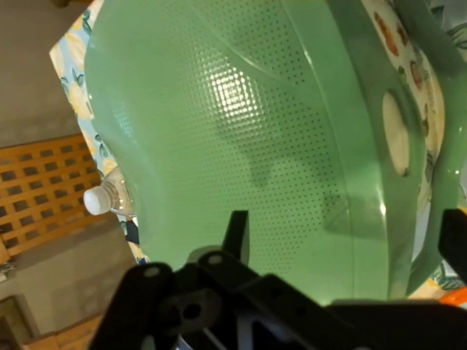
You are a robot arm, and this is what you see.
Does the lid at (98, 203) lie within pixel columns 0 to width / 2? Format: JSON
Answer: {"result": "yes"}
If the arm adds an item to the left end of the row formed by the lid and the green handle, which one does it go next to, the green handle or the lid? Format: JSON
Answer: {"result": "the lid"}
